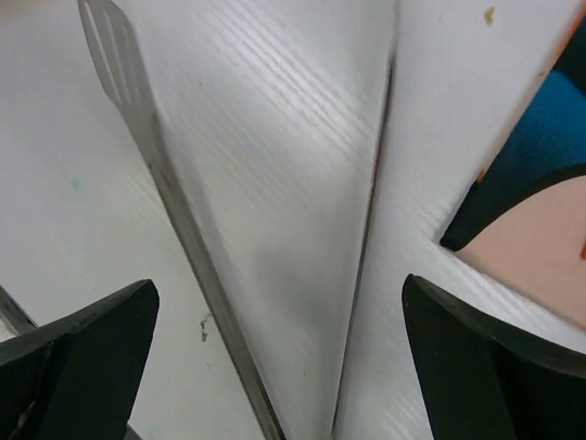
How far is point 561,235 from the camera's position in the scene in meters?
0.195

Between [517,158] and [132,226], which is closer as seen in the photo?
[517,158]

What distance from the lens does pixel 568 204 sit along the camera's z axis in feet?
0.638

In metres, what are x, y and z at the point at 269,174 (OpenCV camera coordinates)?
(-0.012, -0.023, 0.217)

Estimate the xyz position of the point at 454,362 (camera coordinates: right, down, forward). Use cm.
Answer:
(3.9, 3.4, 10.2)

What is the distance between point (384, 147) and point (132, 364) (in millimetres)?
147

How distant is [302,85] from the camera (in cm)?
21.4

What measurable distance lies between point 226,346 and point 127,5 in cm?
18.4

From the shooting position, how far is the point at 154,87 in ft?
0.733

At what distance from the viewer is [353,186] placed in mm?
211

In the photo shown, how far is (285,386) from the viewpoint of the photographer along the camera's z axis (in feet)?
0.715

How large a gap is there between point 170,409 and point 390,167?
0.170 meters

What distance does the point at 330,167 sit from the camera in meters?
0.213

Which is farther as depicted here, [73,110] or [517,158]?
[73,110]

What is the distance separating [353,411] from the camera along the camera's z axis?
214 millimetres

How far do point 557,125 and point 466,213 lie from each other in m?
0.056

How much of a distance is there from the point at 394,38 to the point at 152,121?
0.128 metres

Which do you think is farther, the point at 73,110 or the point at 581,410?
the point at 73,110

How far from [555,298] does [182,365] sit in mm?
187

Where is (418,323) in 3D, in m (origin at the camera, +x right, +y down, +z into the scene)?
(0.039, 0.032, 0.132)

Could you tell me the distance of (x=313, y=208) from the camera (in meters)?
0.214

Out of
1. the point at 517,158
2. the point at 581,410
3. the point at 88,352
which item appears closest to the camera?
the point at 581,410

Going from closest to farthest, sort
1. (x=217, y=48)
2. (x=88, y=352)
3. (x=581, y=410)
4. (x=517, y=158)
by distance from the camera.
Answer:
(x=581, y=410) < (x=88, y=352) < (x=517, y=158) < (x=217, y=48)
